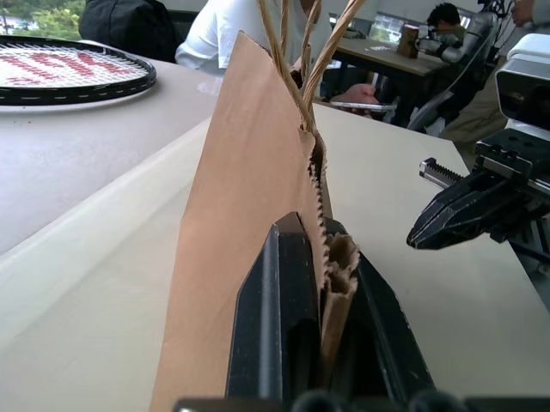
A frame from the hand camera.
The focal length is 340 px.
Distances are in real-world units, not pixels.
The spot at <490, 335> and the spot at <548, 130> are 14.2 cm apart.
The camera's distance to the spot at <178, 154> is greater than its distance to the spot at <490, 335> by 13.5 cm.
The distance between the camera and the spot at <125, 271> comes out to 22.2 cm.
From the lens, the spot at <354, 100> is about 88.3 cm away.
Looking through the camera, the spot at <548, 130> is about 19.4 cm away.
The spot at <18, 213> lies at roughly 24.6 cm from the camera.
